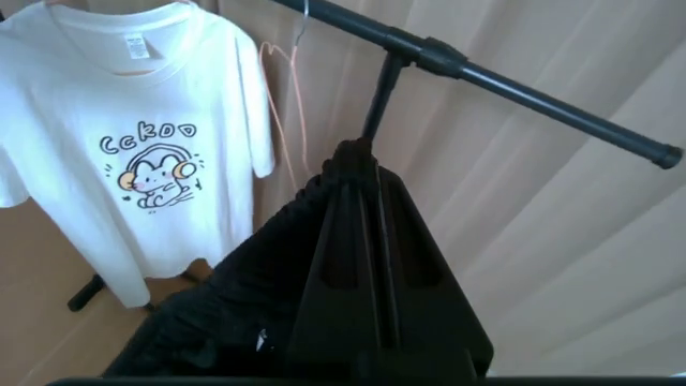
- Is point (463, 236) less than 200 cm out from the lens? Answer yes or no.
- yes
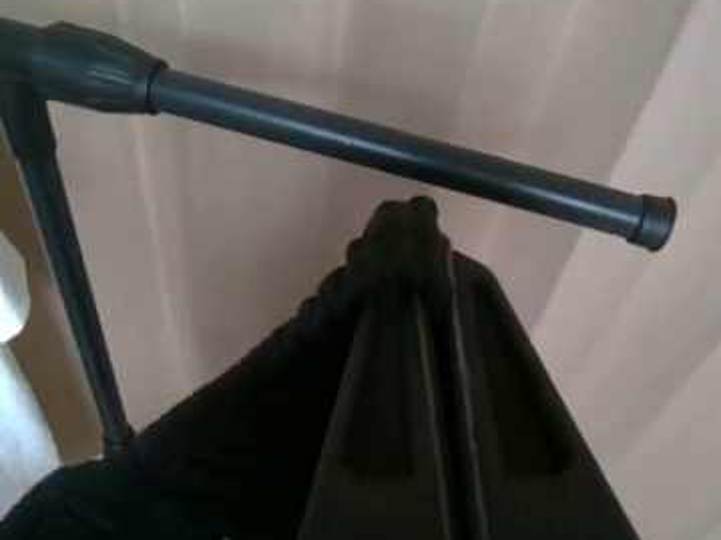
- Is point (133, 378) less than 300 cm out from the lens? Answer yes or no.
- yes
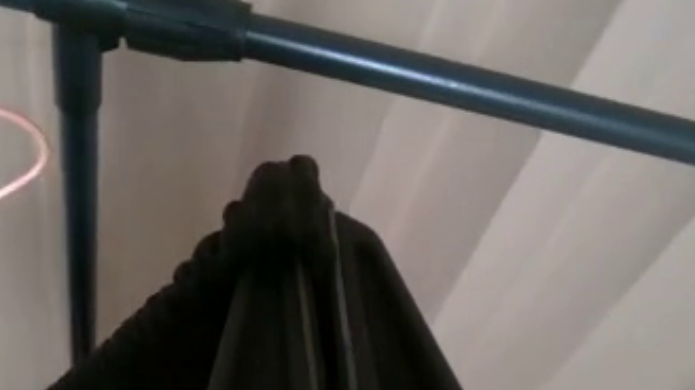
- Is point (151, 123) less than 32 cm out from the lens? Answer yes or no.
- no
